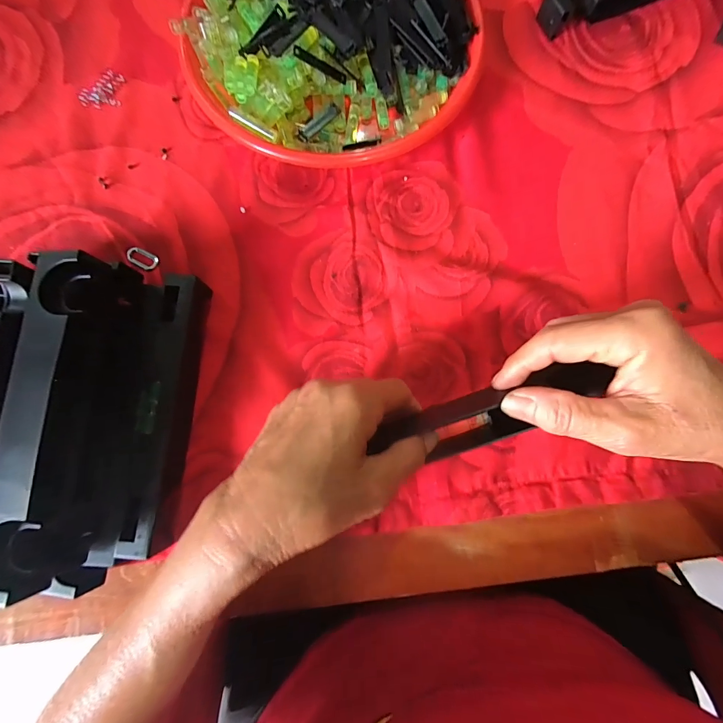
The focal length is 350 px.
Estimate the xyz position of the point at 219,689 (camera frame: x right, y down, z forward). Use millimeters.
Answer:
(-110, 254, 272)

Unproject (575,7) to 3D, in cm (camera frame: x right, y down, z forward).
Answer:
(19.0, -31.4, 31.2)

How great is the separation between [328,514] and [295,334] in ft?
0.512

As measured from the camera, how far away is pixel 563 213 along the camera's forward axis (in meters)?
0.304

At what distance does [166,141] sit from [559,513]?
0.445 meters

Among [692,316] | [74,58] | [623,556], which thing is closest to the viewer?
[623,556]

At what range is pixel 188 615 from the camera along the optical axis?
0.516ft

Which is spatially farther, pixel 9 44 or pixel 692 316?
pixel 9 44

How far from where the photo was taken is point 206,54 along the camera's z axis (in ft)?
0.948

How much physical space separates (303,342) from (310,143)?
0.169 m

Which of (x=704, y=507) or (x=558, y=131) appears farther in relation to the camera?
(x=558, y=131)

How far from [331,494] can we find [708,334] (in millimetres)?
328

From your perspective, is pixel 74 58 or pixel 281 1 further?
pixel 74 58

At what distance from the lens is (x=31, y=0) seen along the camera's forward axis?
0.329 metres

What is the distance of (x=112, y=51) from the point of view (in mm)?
321

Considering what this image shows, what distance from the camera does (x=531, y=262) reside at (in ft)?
0.970

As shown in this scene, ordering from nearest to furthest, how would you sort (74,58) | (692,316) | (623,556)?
(623,556) → (692,316) → (74,58)

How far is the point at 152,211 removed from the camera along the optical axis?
0.297 m

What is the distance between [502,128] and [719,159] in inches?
7.63

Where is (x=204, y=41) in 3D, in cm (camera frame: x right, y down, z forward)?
(-13.0, -26.4, 28.9)

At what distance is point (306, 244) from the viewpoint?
0.972ft

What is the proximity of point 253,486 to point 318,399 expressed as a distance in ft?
0.179

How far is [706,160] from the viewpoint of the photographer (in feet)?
1.021
